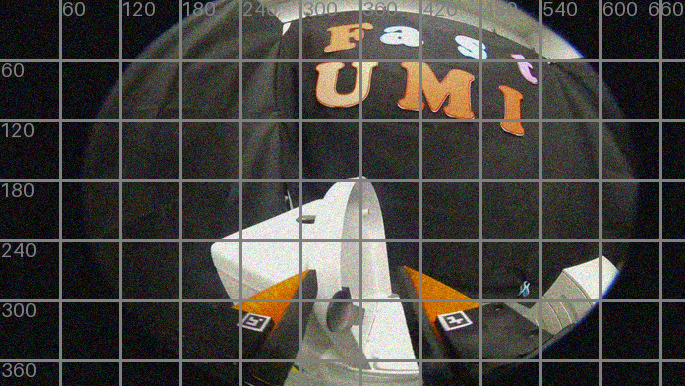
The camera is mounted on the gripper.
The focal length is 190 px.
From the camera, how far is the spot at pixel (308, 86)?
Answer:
Estimated at 100.6 centimetres.
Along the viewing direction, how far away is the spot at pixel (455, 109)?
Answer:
It's roughly 78.2 centimetres from the lens.
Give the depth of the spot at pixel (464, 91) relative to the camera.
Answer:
72.7 centimetres.
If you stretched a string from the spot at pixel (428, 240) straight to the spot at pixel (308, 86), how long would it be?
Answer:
133.9 centimetres or so.
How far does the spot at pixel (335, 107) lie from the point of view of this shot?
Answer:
99.7 centimetres, roughly.
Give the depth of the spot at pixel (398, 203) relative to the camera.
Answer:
It's roughly 105.0 centimetres from the lens.
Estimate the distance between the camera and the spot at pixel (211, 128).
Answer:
About 67.2 centimetres.
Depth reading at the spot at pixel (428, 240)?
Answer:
104.4 centimetres.
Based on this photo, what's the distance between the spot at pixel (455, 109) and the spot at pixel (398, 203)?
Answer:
About 70.0 centimetres.
